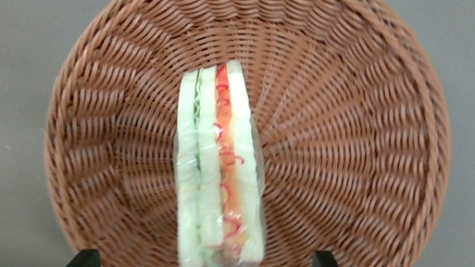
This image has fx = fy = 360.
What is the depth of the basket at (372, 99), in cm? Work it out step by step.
Actual span ≈ 29.0 cm
Edge pixels: (71, 244), (420, 49)
Span in the image = √((420 − 71)² + (244 − 49)²) = 400 px
Distance = focal length × actual span / span in the image = 360 × 29.0 / 400 = 26.1 cm
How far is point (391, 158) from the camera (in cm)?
28.3
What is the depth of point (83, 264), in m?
0.13
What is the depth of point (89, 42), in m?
0.25
